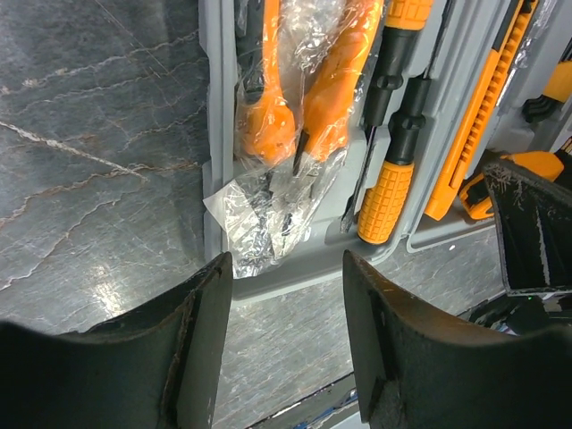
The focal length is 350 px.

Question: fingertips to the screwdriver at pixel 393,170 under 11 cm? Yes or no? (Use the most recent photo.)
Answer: Yes.

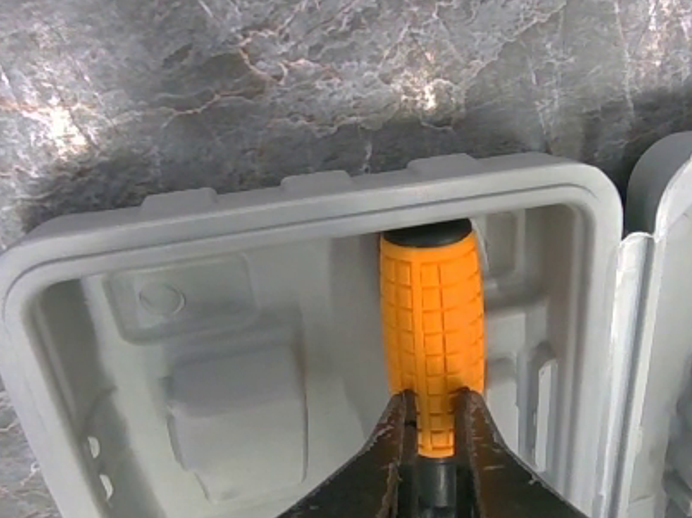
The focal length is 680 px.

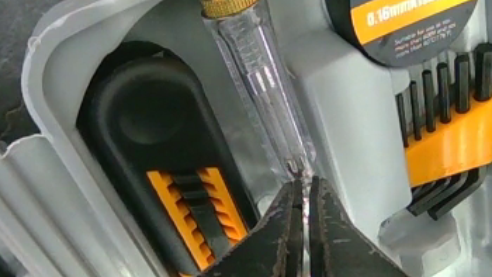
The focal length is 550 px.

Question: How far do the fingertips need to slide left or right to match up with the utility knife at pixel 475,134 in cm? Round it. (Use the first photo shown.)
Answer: 10 cm to the right.

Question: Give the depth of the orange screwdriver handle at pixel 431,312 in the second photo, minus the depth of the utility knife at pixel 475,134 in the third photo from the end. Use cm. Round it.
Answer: -6 cm.

